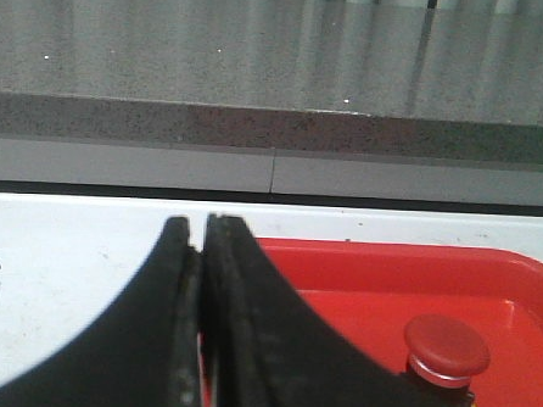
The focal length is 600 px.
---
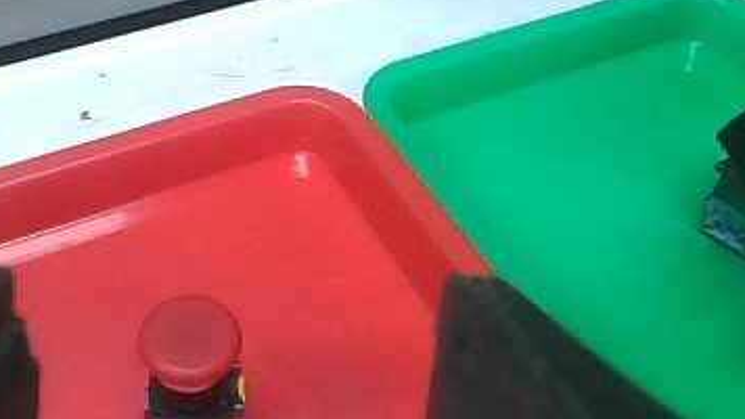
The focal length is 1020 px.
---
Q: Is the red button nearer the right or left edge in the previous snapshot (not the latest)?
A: right
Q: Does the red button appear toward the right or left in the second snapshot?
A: left
